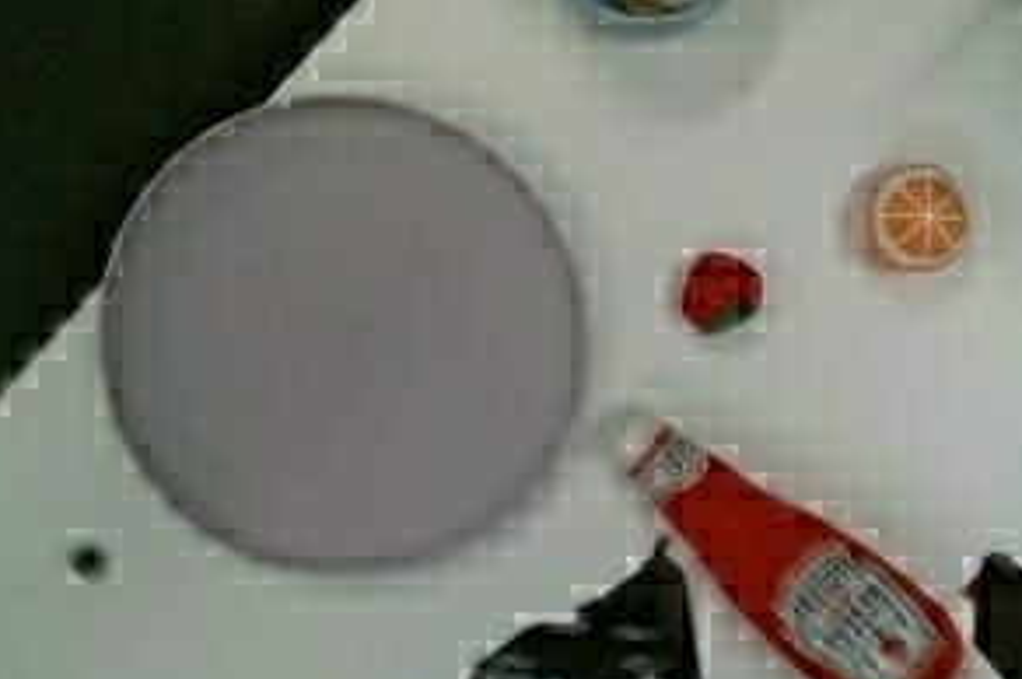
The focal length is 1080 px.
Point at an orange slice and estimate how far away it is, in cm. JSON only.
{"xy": [918, 215], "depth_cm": 58.1}
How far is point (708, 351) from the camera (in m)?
0.584
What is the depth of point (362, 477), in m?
0.571
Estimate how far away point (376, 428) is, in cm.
57.1
